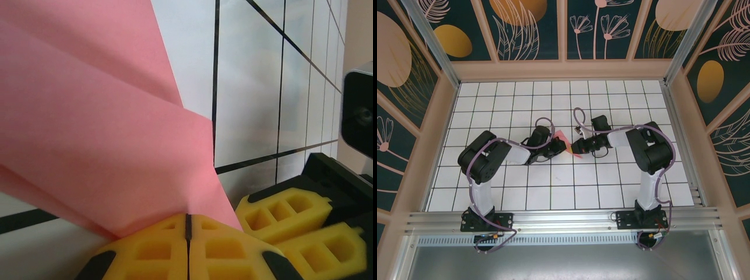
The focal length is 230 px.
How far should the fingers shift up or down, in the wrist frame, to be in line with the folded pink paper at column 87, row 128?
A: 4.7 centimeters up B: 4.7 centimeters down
A: 4.7 centimeters up
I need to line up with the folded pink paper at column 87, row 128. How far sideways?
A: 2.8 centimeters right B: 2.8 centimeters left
B: 2.8 centimeters left
